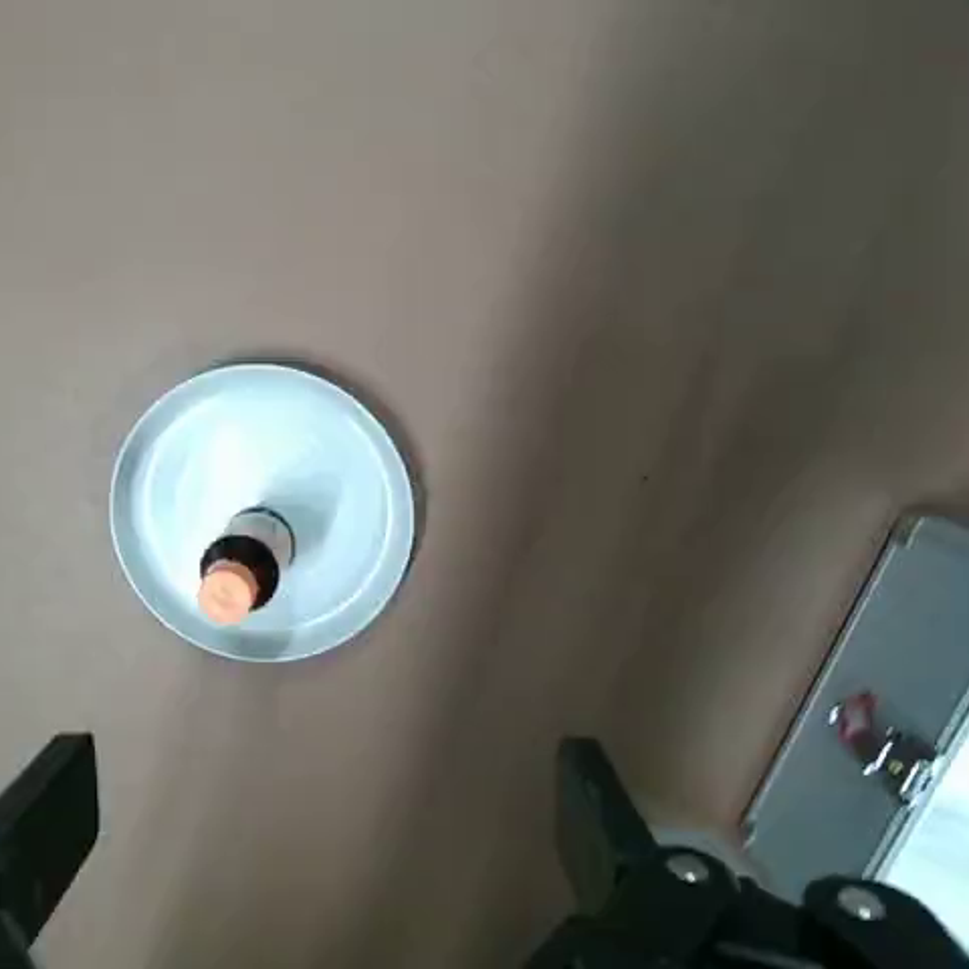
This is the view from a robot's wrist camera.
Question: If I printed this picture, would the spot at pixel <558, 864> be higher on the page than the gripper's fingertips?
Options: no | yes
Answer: no

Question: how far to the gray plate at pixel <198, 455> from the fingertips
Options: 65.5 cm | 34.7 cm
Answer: 34.7 cm

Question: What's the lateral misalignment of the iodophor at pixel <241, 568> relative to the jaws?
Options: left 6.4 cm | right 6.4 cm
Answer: left 6.4 cm

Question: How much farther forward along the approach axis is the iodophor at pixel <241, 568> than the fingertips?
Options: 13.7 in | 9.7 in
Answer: 9.7 in

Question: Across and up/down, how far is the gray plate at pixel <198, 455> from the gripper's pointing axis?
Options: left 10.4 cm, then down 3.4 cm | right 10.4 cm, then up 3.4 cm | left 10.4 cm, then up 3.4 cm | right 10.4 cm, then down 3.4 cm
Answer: left 10.4 cm, then up 3.4 cm

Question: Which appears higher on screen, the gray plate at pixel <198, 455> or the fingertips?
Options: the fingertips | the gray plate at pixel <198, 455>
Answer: the gray plate at pixel <198, 455>

